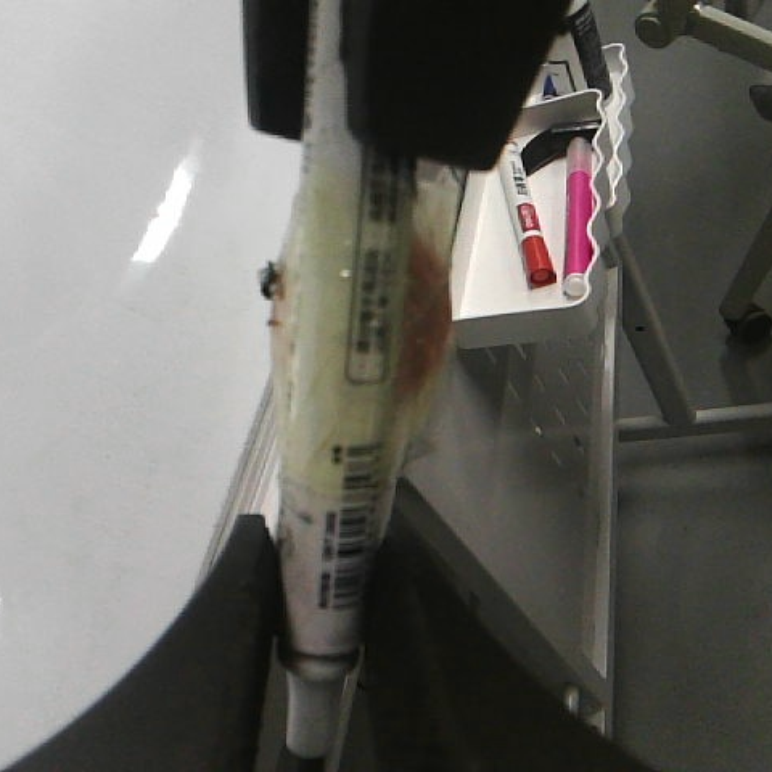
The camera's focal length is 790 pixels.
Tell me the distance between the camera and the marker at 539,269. Maybe 45.9cm.
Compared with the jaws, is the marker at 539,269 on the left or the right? Right!
